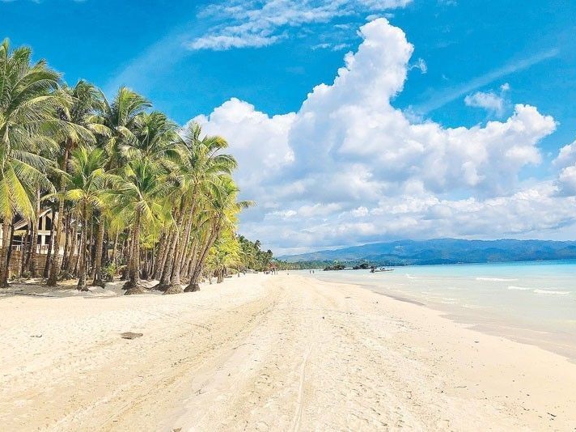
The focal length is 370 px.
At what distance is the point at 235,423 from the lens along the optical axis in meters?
4.23

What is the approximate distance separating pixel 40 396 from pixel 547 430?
6658 millimetres

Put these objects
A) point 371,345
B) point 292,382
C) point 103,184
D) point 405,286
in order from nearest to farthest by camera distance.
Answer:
point 292,382 → point 371,345 → point 103,184 → point 405,286

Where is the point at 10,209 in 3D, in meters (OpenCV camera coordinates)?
(-11.25, -0.24, 15.34)

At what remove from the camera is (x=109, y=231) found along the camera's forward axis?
2668cm

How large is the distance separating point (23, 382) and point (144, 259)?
1482 inches

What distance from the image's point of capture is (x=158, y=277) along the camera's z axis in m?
32.2

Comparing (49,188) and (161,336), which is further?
(49,188)

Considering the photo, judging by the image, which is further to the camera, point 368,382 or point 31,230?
point 31,230

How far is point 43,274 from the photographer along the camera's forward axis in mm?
27545

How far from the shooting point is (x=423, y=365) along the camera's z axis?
6943mm

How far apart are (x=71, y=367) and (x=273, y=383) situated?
3.73m

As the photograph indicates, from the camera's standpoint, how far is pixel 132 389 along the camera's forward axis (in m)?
5.59

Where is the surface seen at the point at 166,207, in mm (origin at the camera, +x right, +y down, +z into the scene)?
(-7988, -551, 24603)

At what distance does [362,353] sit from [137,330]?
6014mm

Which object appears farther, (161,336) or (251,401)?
(161,336)

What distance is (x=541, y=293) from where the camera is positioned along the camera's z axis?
2376 cm

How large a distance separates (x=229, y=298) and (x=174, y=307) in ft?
19.2

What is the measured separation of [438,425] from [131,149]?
83.0ft

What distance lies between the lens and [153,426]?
4264mm

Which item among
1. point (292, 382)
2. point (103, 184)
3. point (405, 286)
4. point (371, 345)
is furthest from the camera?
point (405, 286)

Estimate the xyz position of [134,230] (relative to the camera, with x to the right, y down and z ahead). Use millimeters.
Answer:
(-9088, 848, 22274)

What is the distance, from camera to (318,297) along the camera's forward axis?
21.4m
